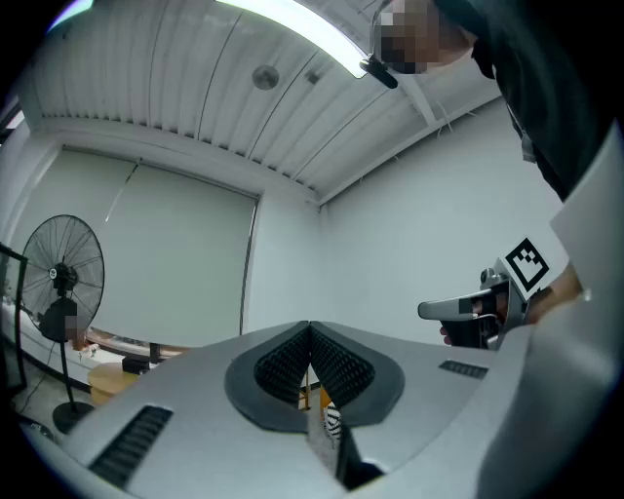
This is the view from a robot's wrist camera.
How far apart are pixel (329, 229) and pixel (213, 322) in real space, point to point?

about 73.9 inches

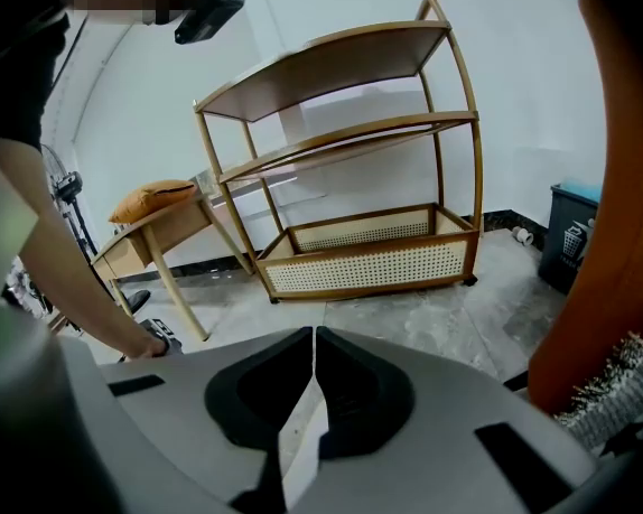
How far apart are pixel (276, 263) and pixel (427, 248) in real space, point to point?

about 15.9 inches

